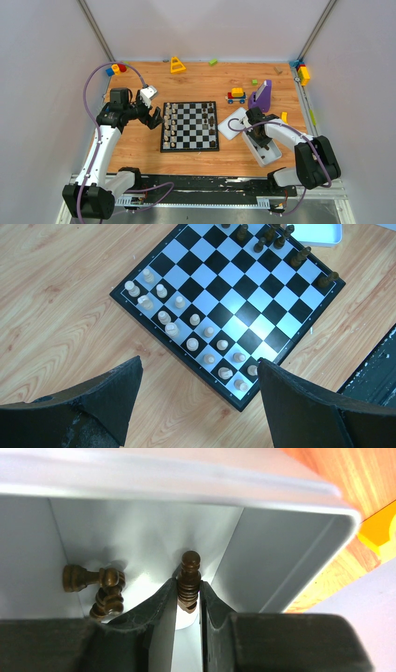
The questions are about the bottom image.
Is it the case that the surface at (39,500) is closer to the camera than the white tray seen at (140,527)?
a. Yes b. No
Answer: a.
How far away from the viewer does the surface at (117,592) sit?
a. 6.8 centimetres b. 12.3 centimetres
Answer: b.
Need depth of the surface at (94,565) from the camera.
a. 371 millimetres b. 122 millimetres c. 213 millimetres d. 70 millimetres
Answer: b.
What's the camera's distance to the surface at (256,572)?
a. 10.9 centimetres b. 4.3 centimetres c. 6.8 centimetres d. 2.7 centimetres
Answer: a.
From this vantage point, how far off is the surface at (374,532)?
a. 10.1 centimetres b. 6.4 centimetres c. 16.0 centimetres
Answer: c.
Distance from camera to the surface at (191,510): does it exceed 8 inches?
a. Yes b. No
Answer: b.
